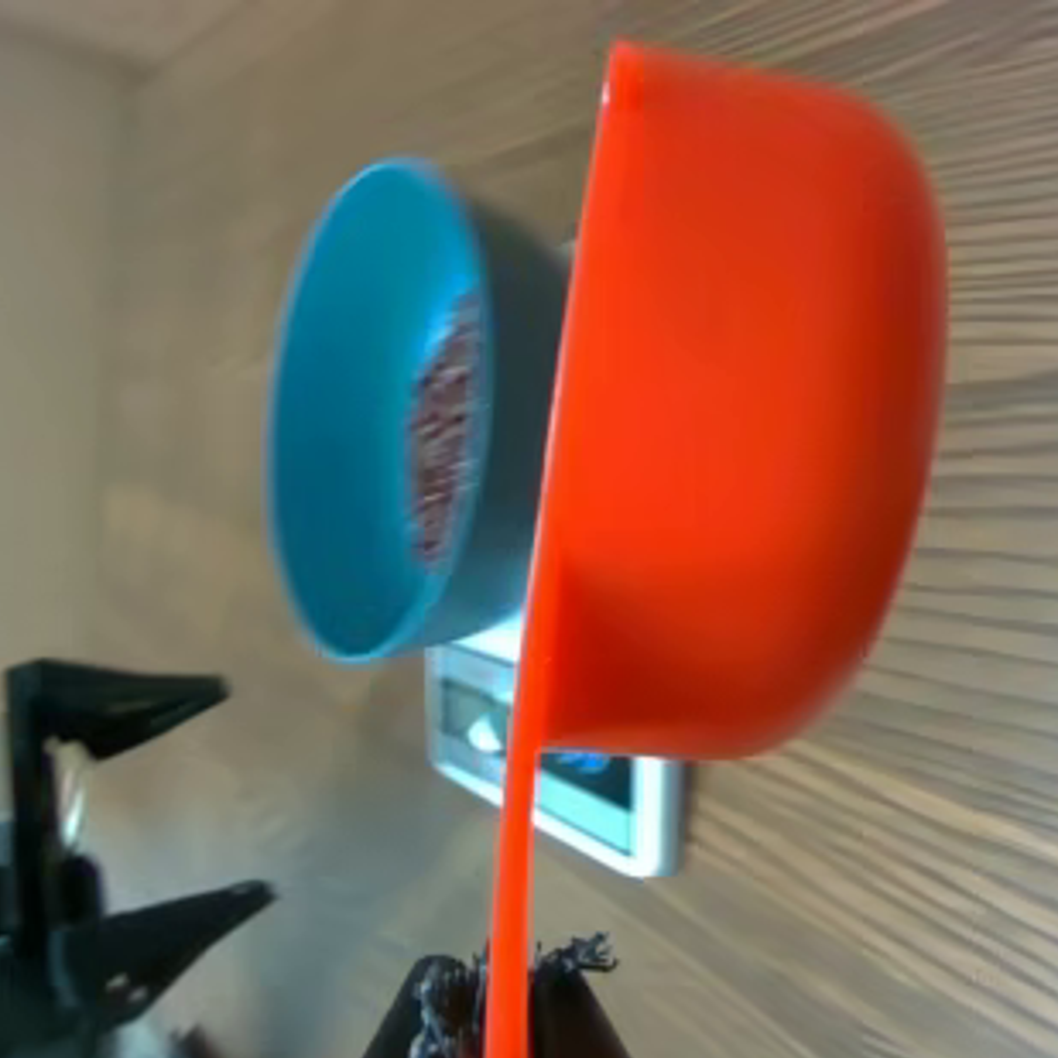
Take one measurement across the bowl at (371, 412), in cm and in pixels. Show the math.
Real span ~ 16.2 cm
Edges: (375, 659), (440, 174)
Span in the image = sqrt((440 - 375)**2 + (659 - 174)**2) = 489 px
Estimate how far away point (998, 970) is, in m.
0.28
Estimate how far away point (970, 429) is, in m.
0.30
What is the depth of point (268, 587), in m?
0.73
